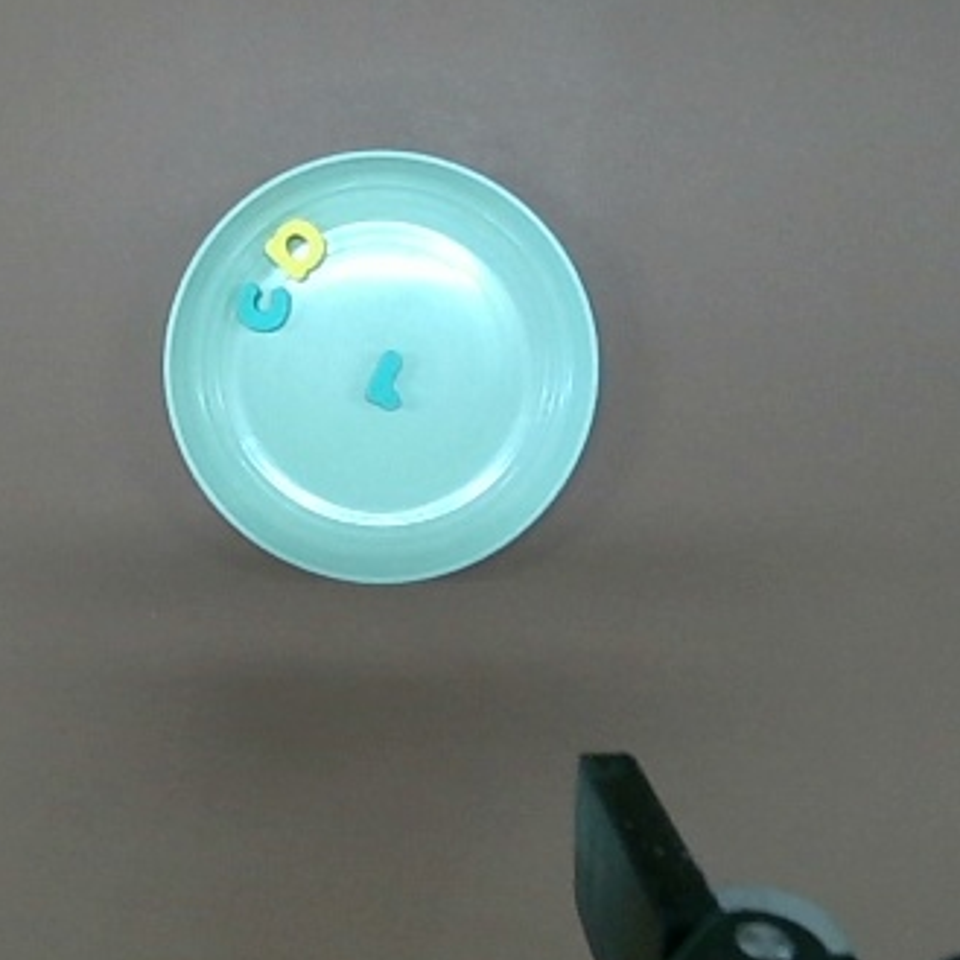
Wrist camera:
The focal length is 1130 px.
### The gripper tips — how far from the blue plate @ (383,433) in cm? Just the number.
37.6

